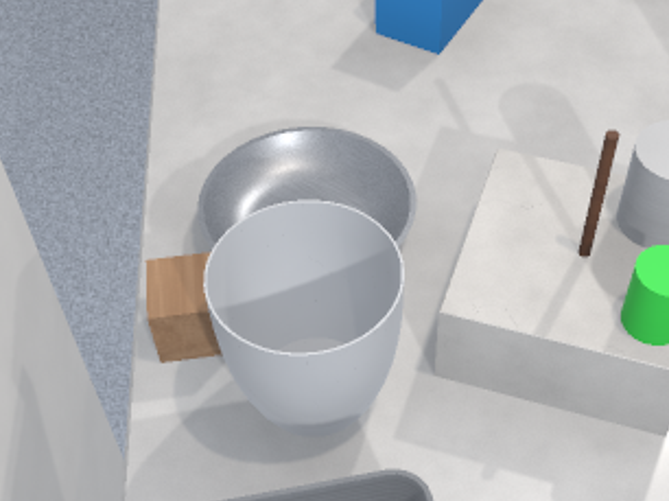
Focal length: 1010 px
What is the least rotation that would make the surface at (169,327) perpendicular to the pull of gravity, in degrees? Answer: 88°
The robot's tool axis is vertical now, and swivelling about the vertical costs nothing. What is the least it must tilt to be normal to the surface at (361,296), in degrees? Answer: 79°
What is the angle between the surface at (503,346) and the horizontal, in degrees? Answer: 90°
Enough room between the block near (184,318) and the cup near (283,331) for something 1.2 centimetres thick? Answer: no
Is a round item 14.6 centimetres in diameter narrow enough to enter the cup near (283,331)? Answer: no
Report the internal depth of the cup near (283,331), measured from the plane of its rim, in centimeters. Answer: 7.8 centimetres
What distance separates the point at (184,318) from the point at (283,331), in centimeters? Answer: 4.6 centimetres
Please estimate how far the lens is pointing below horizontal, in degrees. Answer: 49°
